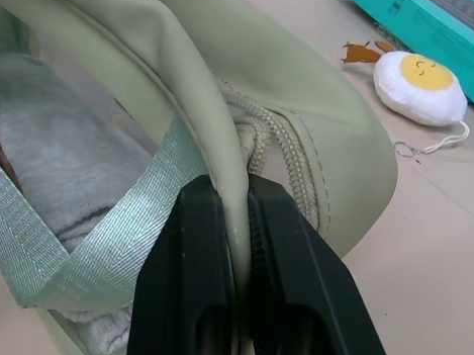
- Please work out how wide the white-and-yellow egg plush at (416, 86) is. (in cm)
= 5.8
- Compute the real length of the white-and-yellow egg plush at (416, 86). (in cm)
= 8.7
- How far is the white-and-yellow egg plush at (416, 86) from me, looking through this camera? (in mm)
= 359
